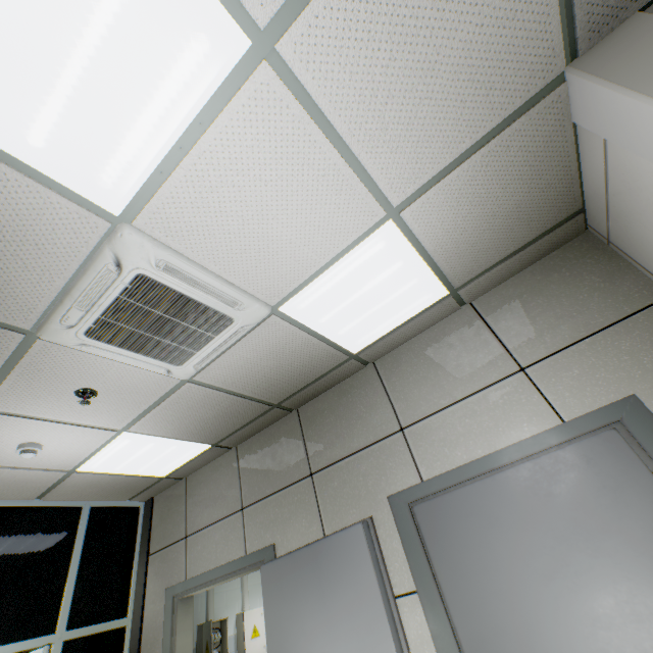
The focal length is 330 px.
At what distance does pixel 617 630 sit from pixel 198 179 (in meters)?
2.95

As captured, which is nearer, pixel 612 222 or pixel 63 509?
pixel 612 222

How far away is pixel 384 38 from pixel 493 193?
42.2 inches

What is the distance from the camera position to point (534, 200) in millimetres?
2051

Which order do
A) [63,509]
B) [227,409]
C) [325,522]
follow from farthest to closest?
[63,509] → [227,409] → [325,522]

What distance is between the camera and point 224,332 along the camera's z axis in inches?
87.8

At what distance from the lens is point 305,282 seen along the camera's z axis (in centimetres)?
215

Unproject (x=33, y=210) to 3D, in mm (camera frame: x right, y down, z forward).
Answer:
(-1291, -510, 1437)

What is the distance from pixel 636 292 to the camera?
6.79 feet

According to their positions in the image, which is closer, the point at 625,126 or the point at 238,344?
the point at 625,126

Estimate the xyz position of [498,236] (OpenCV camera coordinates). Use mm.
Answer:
(1167, -613, 2217)

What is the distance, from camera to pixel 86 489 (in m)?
3.80

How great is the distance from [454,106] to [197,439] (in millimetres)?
3567

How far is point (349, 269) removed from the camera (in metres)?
2.14

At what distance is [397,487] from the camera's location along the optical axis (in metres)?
2.53

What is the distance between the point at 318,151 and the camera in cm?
153

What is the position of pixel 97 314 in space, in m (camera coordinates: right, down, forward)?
(-1.31, -0.07, 1.87)

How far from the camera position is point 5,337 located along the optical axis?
1914 millimetres

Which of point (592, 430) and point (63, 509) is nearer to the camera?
point (592, 430)

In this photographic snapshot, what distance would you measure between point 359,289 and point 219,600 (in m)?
4.90

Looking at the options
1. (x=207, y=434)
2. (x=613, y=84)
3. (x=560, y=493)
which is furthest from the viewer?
(x=207, y=434)

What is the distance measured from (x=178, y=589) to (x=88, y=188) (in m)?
4.06

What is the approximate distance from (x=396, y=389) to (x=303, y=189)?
6.16ft
